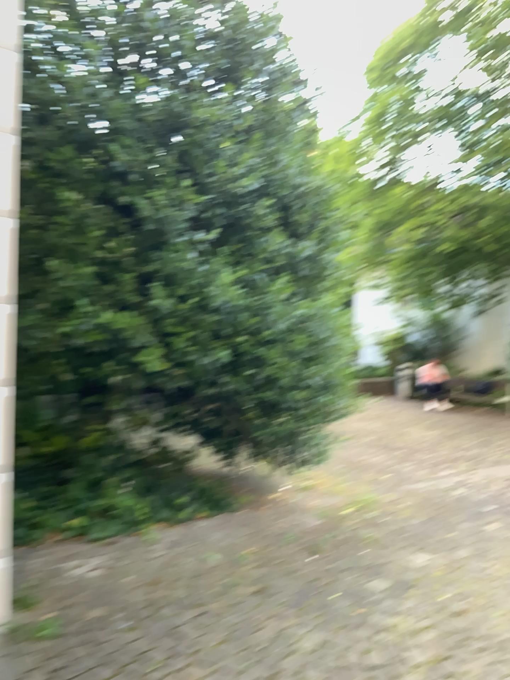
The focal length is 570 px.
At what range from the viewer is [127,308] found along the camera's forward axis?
11.3ft

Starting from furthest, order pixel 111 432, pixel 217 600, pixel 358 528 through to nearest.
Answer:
pixel 111 432 → pixel 358 528 → pixel 217 600

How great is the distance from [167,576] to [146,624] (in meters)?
0.55

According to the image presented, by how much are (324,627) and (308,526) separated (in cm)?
149

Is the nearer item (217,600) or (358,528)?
(217,600)

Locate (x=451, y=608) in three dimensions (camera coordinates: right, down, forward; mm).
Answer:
(1032, 1439, 2971)

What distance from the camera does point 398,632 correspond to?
8.74 ft

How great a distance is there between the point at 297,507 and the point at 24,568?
220 cm

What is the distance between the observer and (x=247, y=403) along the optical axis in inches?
157

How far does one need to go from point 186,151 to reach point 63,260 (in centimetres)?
98

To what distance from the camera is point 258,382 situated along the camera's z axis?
401cm

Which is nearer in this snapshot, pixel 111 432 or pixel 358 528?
pixel 358 528

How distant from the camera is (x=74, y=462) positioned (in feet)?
14.0

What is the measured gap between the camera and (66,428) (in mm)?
4289

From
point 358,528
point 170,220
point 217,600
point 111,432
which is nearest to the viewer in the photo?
point 217,600

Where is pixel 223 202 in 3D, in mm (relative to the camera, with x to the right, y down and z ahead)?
(-203, -864, 3764)

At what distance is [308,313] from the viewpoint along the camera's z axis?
13.2ft

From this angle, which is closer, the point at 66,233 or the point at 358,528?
the point at 66,233

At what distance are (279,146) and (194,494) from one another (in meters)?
2.72

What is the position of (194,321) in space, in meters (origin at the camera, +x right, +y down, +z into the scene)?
(-0.38, -0.07, 3.61)

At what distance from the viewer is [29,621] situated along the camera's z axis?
2566 millimetres

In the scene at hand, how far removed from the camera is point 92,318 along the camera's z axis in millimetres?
3373

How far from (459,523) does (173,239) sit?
3.10m
